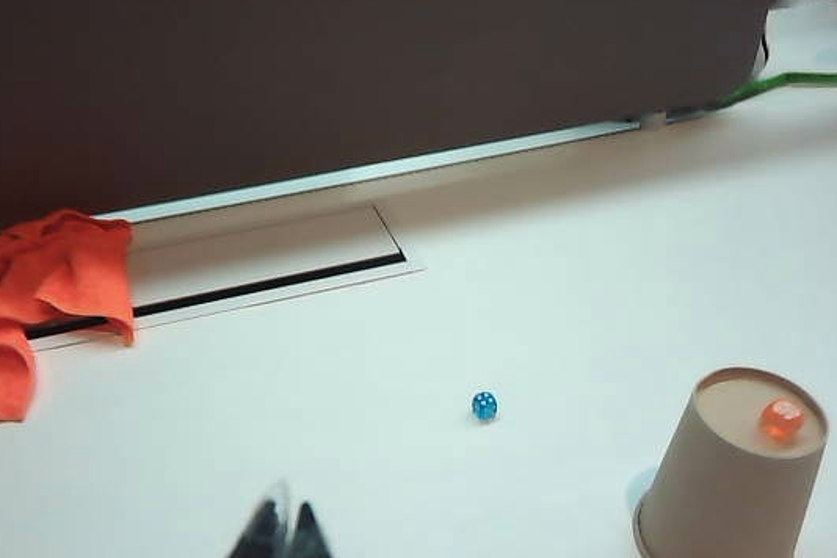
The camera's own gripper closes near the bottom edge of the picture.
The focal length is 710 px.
how much left or right till im lined up with the blue die at (x=485, y=406)
(in cm) A rough figure will do.
Answer: Something like 9 centimetres right.
Can you tell me the distance from the gripper's fingers to the orange die at (x=782, y=420)? (in cm) A rough figure will do.
Answer: Estimated at 28 centimetres.
